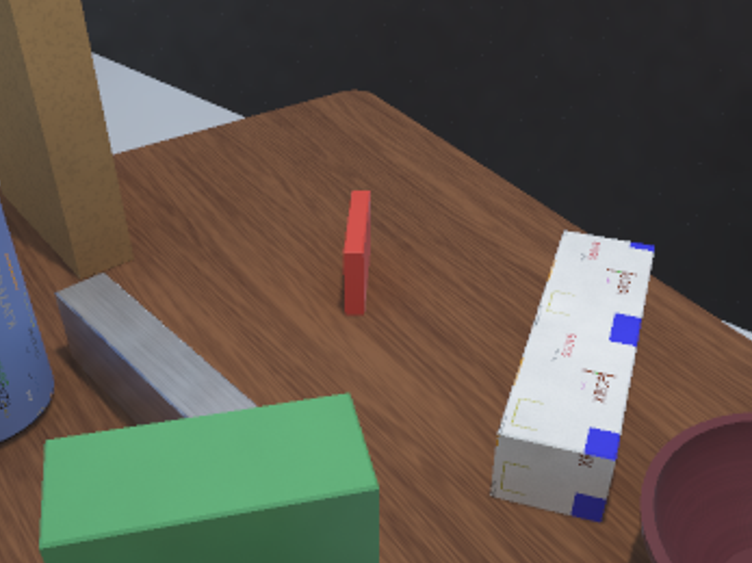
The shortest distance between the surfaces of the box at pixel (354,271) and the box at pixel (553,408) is 3.3 in.
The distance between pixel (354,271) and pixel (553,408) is 5.1 in.
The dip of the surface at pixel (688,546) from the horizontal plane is 42 deg.
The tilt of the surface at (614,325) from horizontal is 0 deg.
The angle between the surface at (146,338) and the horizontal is 0 deg.
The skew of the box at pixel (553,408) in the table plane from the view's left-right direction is 72 deg.
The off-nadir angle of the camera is 55 deg.
